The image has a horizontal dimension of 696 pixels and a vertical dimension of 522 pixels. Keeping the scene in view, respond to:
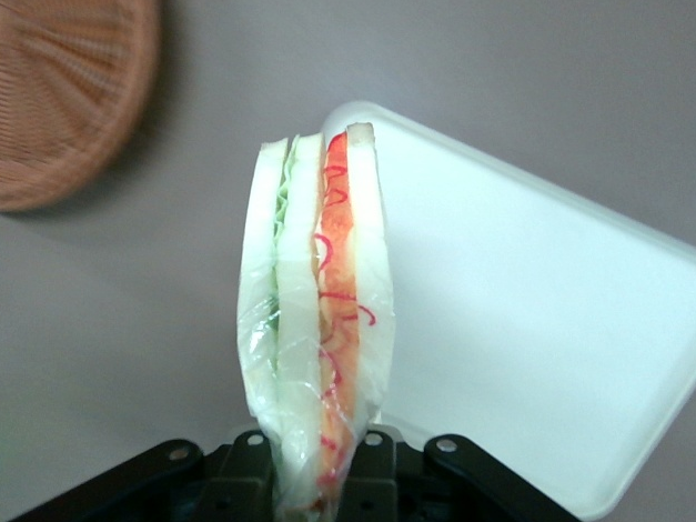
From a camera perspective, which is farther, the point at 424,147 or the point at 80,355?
the point at 80,355

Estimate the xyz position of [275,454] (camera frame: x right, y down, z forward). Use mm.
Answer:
(-20, 54, 120)

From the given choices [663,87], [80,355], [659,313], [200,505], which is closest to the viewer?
[200,505]

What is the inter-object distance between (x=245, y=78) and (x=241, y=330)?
290mm

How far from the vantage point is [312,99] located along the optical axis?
0.361 meters

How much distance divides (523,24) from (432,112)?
95 millimetres

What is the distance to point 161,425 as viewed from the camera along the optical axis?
0.425 metres

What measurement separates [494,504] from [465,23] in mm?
355

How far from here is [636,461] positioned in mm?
391

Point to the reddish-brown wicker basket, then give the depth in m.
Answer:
[59, 97], 0.361 m

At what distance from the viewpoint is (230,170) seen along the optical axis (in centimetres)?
37.5

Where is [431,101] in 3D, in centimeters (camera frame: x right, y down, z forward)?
(6.8, -13.1, 35.5)

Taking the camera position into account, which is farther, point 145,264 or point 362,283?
point 145,264

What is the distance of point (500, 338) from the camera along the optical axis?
0.381 meters

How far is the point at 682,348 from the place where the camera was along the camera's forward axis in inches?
14.57

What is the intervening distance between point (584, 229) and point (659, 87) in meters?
0.122

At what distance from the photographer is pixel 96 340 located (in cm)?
41.4

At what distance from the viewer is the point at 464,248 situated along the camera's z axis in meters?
0.370

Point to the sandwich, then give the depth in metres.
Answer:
(316, 318), 0.132 metres
